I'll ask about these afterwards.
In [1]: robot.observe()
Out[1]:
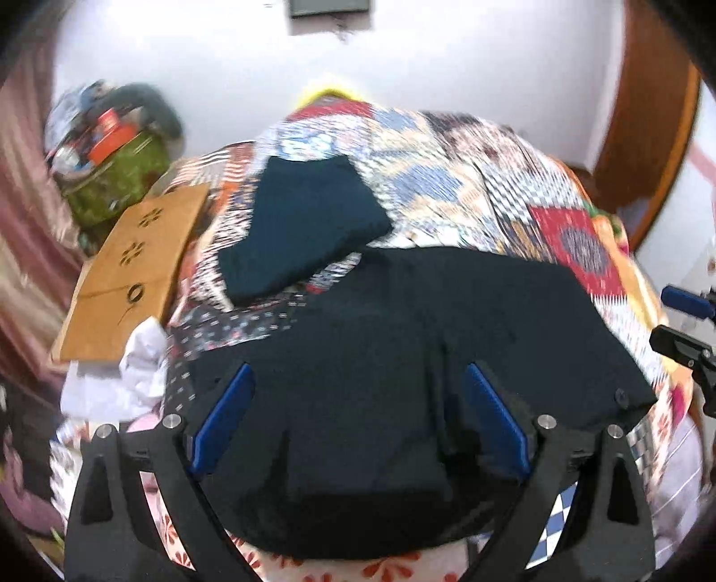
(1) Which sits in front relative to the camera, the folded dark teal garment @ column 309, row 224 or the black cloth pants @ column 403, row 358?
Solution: black cloth pants
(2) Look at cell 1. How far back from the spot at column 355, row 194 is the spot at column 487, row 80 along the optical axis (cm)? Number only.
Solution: 70.2
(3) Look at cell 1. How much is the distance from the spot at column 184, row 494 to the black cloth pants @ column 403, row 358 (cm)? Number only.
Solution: 16.1
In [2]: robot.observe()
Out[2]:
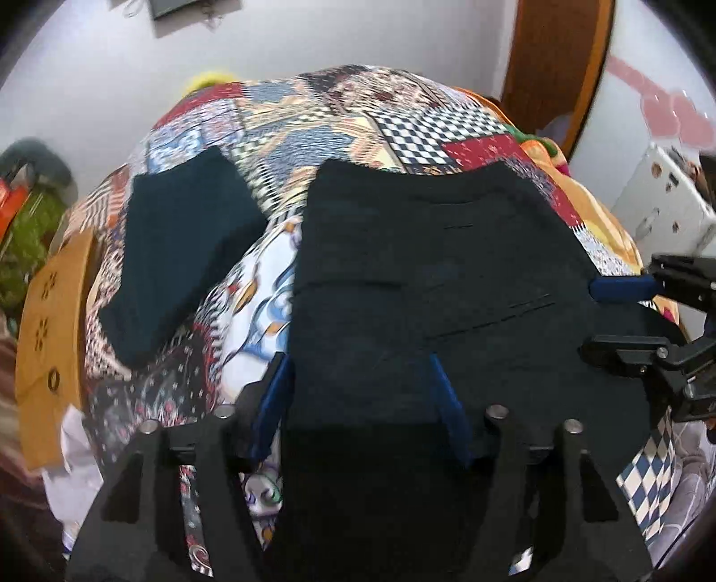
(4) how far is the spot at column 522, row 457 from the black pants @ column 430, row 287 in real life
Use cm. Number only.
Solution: 9.5
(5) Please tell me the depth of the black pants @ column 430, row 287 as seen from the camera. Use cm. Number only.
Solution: 13.6
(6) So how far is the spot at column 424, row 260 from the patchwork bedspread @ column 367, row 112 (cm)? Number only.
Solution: 34.2
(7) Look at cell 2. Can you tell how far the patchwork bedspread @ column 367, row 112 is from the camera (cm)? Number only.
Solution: 36.7
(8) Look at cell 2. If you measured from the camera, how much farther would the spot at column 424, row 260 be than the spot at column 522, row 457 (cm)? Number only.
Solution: 9.3
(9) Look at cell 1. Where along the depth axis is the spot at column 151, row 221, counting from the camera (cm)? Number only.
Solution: 53.5
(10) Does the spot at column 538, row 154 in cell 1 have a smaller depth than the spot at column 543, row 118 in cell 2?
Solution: Yep.
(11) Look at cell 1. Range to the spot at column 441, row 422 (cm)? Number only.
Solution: 15.6
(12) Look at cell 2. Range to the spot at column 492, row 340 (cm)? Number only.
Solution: 12.0
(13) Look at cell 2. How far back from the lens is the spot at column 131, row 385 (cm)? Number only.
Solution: 20.4
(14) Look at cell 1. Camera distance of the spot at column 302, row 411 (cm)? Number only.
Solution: 17.8
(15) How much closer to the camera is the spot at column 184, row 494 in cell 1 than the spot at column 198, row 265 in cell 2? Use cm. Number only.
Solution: 20.1
